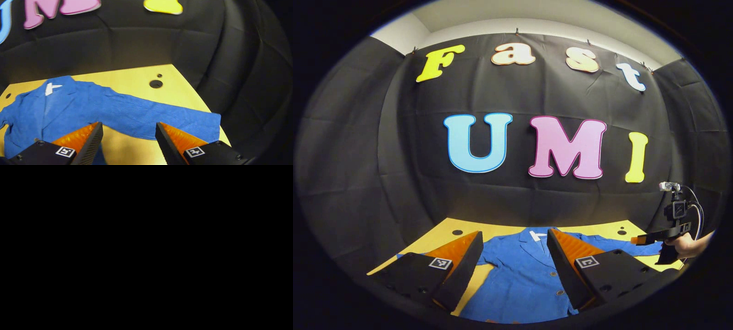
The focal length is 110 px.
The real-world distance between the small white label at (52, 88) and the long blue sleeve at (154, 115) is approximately 46.7 cm.
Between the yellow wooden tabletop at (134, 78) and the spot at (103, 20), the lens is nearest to the spot at (103, 20).
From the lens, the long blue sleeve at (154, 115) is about 33.3 cm away.
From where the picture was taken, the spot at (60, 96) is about 34.0 cm away.
